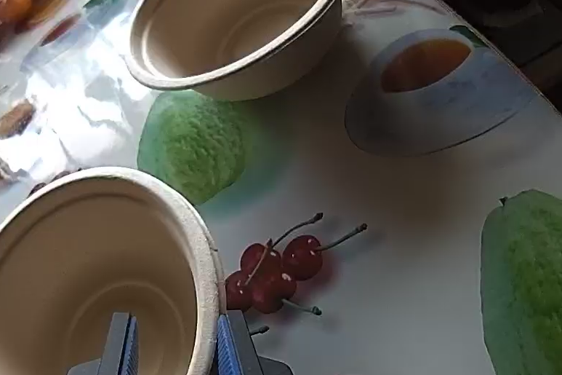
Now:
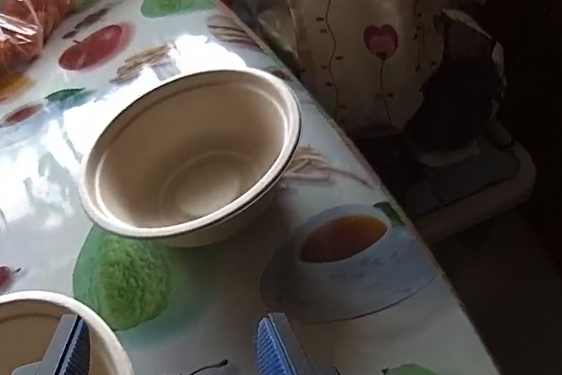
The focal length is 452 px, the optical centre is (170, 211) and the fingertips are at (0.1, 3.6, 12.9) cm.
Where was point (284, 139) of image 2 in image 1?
out of view
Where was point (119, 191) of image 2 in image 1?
[171, 58]
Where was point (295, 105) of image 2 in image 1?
out of view
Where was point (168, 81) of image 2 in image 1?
out of view
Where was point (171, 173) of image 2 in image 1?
[226, 36]
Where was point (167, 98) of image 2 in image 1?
out of view
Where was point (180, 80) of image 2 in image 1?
out of view
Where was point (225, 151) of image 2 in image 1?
[278, 2]
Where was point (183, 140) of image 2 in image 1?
out of view
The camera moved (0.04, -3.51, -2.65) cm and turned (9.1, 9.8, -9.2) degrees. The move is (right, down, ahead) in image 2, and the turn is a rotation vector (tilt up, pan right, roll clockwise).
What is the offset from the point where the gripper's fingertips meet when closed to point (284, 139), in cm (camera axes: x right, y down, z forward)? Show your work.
In image 1: out of view, so can't triangulate
Depth by eye ≈ 22.4 cm
Right of the camera ≈ 5.8 cm
Down from the camera ≈ -3.7 cm
Offset = (right, down, depth) − fingertips = (5.8, -3.7, 22.4) − (0.1, 3.6, 12.9) = (5.7, -7.3, 9.5) cm
Between the fingers? no
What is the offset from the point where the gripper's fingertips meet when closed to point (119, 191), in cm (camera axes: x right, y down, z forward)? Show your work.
In image 1: (171, 58)
Lens distortion: too large to triangulate
Depth by eye ≈ 27.2 cm
Right of the camera = (x − centre x) × depth / focal length = (119 − 170) × 27.2 / 452 = -3.1 cm
Down from the camera = (y − centre y) × depth / focal length = (191 − 211) × 27.2 / 452 = -1.2 cm
Offset = (right, down, depth) − fingertips = (-3.1, -1.2, 27.2) − (0.1, 3.6, 12.9) = (-3.2, -4.8, 14.3) cm
Between the fingers? no
